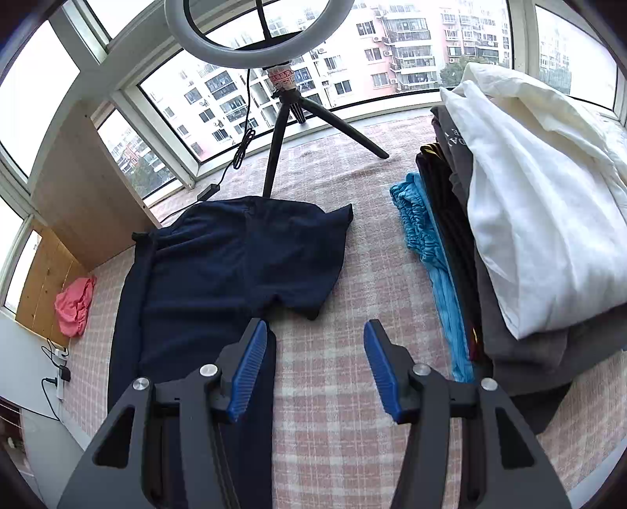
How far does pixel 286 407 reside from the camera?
0.24 meters

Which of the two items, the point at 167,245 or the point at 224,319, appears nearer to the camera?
the point at 224,319

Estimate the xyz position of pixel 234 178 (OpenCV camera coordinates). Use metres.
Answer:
(-0.161, -0.168, 0.458)

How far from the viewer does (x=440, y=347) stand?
0.21 meters

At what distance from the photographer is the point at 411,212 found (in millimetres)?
240

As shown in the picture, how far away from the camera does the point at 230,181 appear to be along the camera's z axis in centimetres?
46.0

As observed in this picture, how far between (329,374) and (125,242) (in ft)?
2.09

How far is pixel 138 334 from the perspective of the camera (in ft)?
1.08

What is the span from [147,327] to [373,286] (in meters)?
0.37

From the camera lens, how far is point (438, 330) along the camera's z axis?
0.711 feet

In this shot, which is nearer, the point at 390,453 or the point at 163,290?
the point at 390,453

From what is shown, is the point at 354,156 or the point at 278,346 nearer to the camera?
the point at 278,346

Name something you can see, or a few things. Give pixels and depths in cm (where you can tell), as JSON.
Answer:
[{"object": "grey folded garment", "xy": [456, 147], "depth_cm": 13.2}, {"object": "windows", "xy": [412, 51]}]

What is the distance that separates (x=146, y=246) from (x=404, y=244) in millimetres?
496

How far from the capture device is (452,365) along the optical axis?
18.2 centimetres

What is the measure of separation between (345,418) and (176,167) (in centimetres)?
59.5

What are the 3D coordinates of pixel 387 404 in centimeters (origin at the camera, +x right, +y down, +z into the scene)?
(2.6, 4.9, 6.9)

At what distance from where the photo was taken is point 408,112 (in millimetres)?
392
